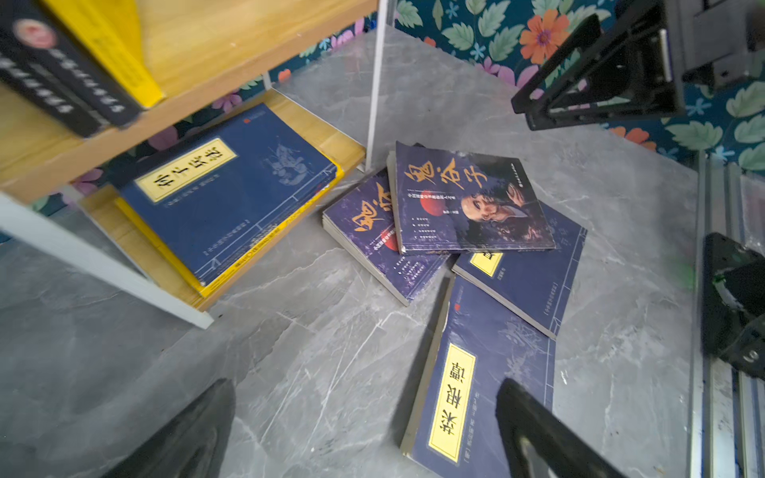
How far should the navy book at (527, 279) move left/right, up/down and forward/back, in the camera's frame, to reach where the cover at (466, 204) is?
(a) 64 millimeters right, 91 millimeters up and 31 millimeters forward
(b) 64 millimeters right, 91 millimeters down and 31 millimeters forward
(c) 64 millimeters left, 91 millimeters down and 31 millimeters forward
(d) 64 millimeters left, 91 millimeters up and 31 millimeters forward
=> (d) 64 millimeters left, 91 millimeters up and 31 millimeters forward
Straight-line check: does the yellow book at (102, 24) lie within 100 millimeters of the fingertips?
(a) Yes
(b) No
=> (b) No
